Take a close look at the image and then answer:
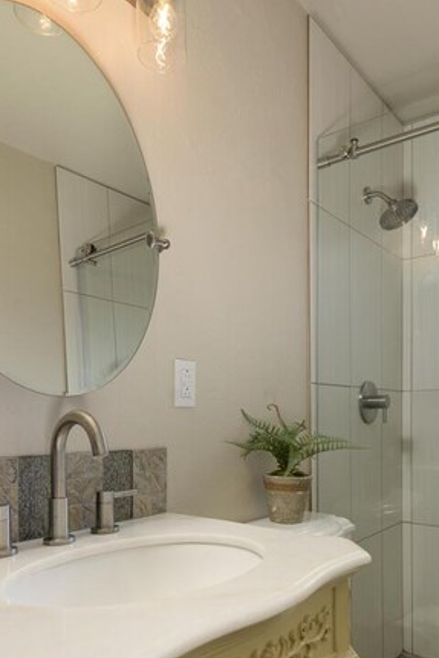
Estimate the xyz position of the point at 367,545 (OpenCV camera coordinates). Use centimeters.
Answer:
(48, 71, 178)

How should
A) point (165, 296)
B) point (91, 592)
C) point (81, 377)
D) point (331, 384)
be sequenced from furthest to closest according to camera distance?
point (331, 384)
point (165, 296)
point (81, 377)
point (91, 592)

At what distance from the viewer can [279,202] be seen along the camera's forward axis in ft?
5.69

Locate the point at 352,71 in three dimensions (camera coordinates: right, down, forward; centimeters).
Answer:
(47, -86, 217)

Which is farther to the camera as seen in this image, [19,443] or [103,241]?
[103,241]

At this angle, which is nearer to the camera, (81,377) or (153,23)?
(81,377)

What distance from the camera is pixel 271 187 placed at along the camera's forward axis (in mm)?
1713

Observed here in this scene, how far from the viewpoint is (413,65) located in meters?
2.15

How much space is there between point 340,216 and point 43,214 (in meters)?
1.11

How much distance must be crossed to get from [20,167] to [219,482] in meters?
0.79

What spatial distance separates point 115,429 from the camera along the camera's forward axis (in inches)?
45.7

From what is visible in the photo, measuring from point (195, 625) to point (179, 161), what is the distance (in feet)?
3.63

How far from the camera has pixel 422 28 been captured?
78.3 inches

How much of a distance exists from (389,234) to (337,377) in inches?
21.0

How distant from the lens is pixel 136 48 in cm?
134

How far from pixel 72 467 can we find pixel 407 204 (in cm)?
144

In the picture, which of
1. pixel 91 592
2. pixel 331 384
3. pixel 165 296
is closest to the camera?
pixel 91 592

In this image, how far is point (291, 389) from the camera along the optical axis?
169cm

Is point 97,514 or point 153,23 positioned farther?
point 153,23

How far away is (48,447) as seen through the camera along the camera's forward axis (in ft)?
3.39

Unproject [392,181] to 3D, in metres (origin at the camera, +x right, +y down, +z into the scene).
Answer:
(0.58, -0.47, 2.01)

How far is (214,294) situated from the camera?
1467mm

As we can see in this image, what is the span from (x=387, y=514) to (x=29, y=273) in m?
1.39
